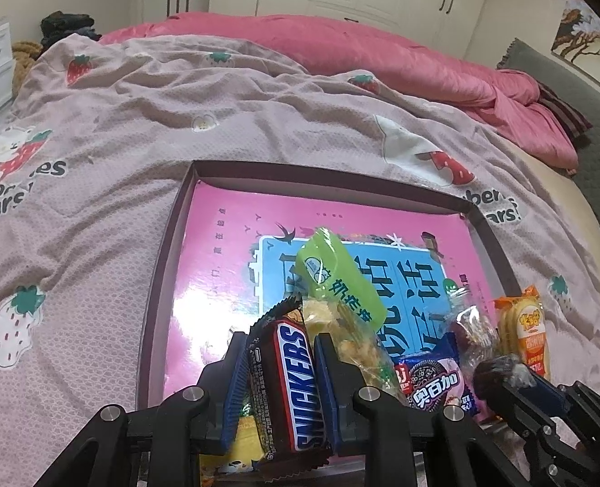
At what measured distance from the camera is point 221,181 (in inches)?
8.97

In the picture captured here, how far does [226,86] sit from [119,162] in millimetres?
200

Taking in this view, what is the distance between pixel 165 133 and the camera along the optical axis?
0.897ft

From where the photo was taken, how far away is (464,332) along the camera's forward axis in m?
0.167

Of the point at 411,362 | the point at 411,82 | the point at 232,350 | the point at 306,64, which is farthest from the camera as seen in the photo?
the point at 411,82

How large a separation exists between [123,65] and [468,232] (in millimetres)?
556

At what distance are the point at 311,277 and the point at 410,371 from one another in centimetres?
8.3

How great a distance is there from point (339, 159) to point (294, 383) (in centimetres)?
26.3

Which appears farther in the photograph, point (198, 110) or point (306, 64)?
point (306, 64)

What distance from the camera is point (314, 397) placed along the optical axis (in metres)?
0.093

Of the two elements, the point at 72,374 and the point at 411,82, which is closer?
the point at 72,374

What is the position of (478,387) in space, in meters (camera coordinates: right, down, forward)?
(0.118, 0.089, 0.136)

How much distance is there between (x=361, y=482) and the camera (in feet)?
0.382

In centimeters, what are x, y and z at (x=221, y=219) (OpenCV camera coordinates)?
(-6.1, -2.0, 21.2)

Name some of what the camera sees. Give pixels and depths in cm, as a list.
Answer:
- box lid tray (164, 248): 15.8 cm
- bright pink quilt (380, 54): 54.7 cm
- pink strawberry-print blanket (108, 139): 23.4 cm

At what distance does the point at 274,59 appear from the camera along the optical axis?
0.452m

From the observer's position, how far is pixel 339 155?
1.029 ft

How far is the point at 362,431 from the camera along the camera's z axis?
63 mm
